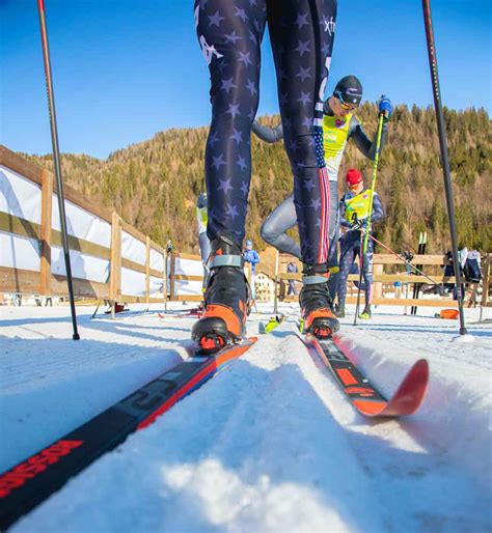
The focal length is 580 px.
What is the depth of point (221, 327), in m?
2.170
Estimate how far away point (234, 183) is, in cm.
237.9
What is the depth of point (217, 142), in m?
2.377
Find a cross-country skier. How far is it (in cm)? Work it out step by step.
Pixel: (333, 155)
Edges: (290, 252), (358, 80)
Size in the image = sqrt((358 - 290)**2 + (252 - 80)**2) = 185 px
Real size ~ 137.3 cm
Distance = focal length * real size / size in the image = 580 * 137.3 / 185 = 430.5 cm
